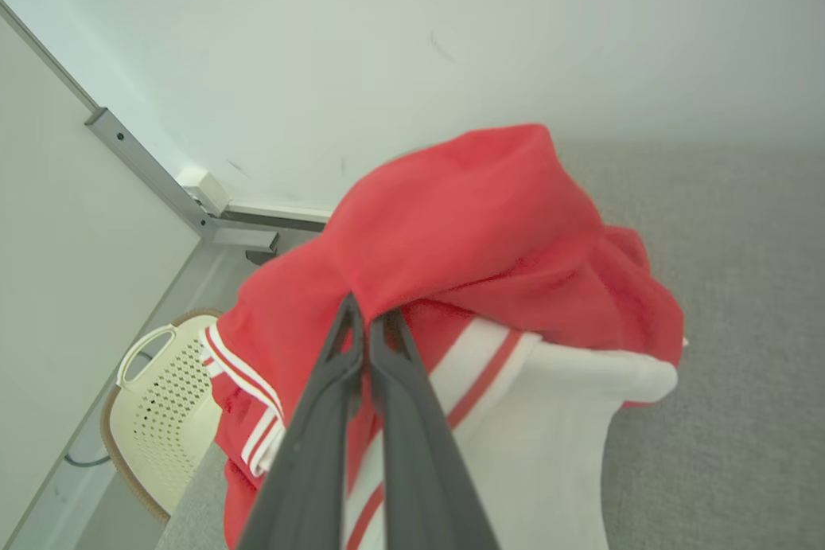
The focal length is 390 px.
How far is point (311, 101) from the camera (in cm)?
53.9
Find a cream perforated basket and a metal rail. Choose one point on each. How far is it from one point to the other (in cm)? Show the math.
Cream perforated basket: pixel (166, 411), depth ≈ 66.5 cm
Metal rail: pixel (147, 169), depth ≈ 69.5 cm
Gap in the image plane ≈ 44.0 cm
Depth gap = 69.5 - 66.5 = 3.0 cm
Distance = sqrt(gap in the image plane^2 + depth gap^2) = sqrt(44.0^2 + 3.0^2) = 44.1 cm
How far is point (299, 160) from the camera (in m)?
0.653
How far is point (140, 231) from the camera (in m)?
0.720
